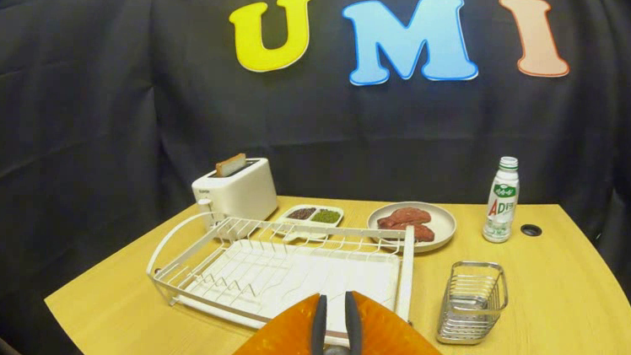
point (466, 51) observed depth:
54.7 centimeters
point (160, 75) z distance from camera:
91.2 centimeters
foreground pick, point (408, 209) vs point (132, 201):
point (408, 209)
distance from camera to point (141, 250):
61.7 centimeters
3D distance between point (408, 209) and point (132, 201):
93.2 centimeters
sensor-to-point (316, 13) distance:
65.3 centimeters
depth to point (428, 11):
54.2 centimeters
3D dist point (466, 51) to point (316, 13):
42.5 centimeters
